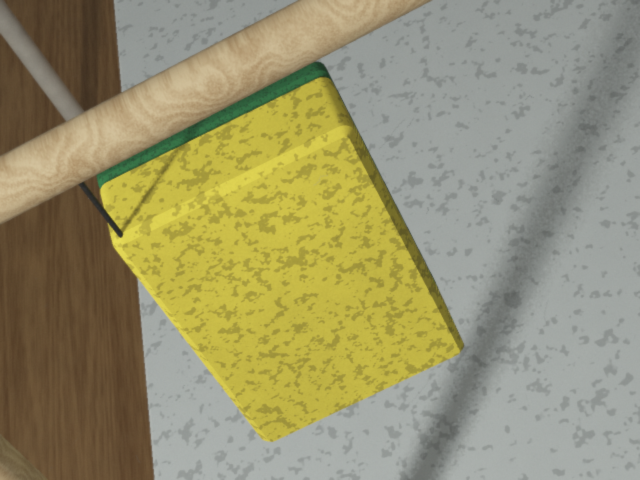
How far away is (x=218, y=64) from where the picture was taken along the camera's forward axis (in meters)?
0.326

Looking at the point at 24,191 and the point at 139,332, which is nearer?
the point at 24,191

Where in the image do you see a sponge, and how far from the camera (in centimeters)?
(281, 255), 37.5 centimeters

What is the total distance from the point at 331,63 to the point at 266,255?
0.450 m

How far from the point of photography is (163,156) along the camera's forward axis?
369mm

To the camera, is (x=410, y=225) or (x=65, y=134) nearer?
(x=65, y=134)

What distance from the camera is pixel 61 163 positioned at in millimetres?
329

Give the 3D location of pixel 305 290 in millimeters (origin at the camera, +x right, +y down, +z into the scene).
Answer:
(-4, 14, 387)

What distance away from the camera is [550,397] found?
623 millimetres

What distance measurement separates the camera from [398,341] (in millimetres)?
412

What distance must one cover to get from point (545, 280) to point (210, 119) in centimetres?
32.4

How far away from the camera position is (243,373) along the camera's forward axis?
15.89 inches

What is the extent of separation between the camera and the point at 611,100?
71.5cm

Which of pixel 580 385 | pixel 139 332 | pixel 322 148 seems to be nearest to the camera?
pixel 322 148

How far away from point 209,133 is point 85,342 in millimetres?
1392

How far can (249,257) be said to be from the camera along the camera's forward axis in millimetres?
372

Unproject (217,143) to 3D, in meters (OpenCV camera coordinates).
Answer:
(-0.026, -0.025, 0.365)

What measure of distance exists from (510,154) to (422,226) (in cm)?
5.8
